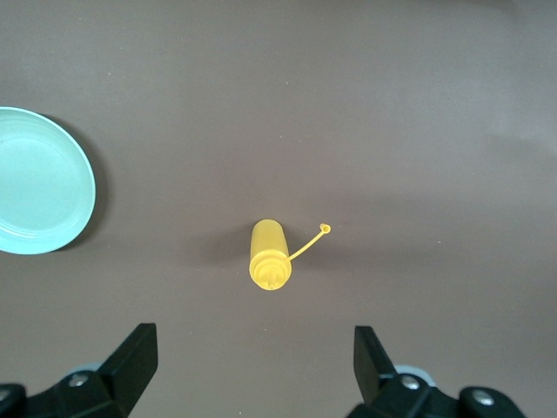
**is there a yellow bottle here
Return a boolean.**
True

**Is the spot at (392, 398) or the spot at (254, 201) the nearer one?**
spot at (392, 398)

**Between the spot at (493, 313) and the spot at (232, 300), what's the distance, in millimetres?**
451

